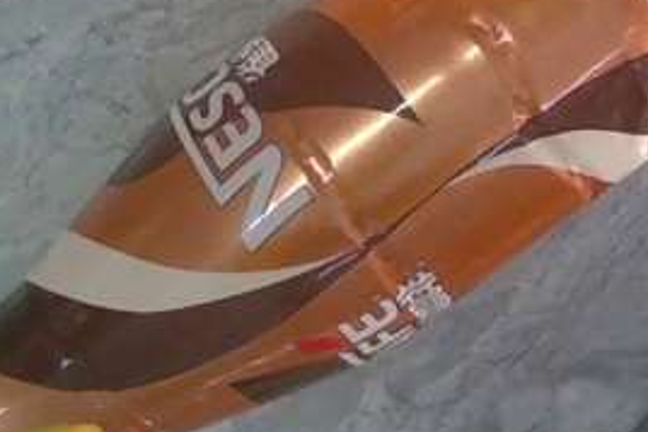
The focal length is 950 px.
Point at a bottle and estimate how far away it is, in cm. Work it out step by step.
Location: (383, 148)
Endpoints: (145, 138), (321, 377)
Size in pixels = √((321 - 145)² + (377 - 138)²) = 297 px
Actual size ≈ 4.7 cm
Depth = focal length · actual size / size in pixels = 950 · 4.7 / 297 = 15.0 cm
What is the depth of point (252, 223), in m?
0.136
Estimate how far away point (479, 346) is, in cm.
22.1
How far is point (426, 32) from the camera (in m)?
0.140
